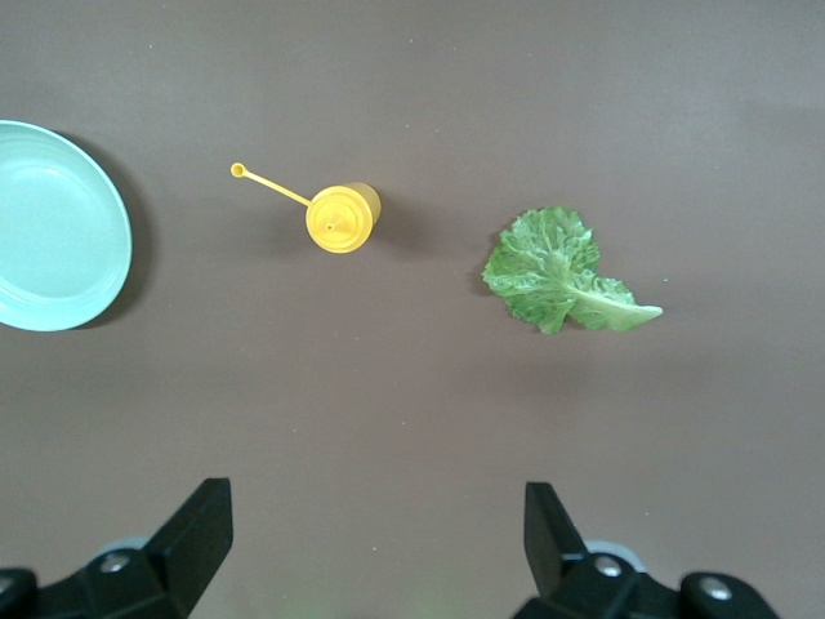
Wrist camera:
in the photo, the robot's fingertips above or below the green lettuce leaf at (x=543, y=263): below
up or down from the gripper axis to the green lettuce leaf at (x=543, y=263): up
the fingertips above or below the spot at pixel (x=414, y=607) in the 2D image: above
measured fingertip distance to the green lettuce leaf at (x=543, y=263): 36.8 centimeters
